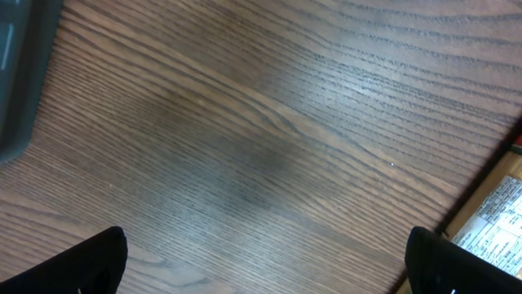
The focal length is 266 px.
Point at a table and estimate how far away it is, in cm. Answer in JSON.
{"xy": [268, 122], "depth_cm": 19.3}
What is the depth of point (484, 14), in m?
0.170
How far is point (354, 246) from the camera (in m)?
0.216
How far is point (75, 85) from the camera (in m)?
0.191
